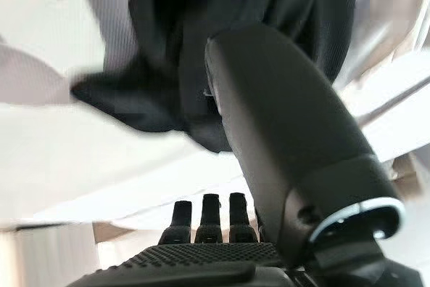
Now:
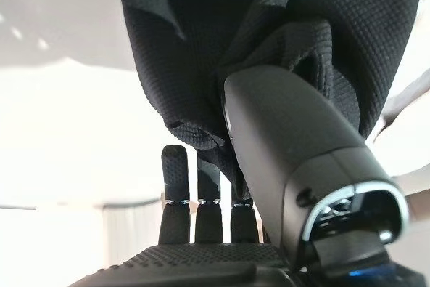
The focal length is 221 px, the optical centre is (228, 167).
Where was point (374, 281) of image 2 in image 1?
on the gripper
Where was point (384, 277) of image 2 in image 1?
on the gripper
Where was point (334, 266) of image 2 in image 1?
on the gripper
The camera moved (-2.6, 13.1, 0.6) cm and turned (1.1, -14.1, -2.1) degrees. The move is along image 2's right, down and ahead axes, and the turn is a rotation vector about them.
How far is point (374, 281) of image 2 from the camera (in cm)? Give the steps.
Same point in image 1: it moves with the camera, so can't triangulate
Estimated depth ≈ 4.6 cm
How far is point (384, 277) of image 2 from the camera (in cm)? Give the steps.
Same point in image 1: it moves with the camera, so can't triangulate
Estimated depth ≈ 4.7 cm
